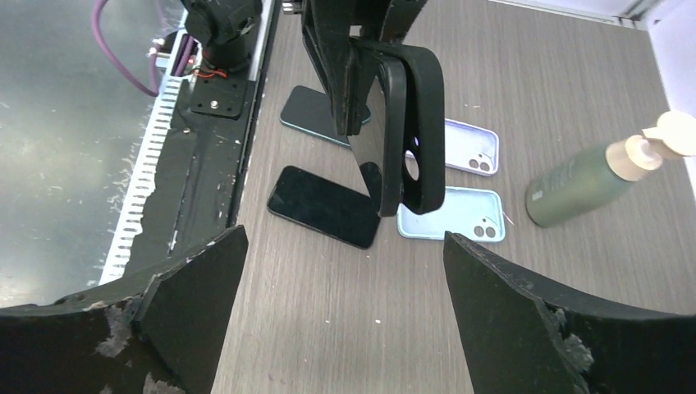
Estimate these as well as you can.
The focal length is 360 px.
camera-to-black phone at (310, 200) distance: 0.469 meters.
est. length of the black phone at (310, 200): 0.145 meters.
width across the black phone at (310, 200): 0.071 meters.
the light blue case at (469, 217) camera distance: 0.500 meters.
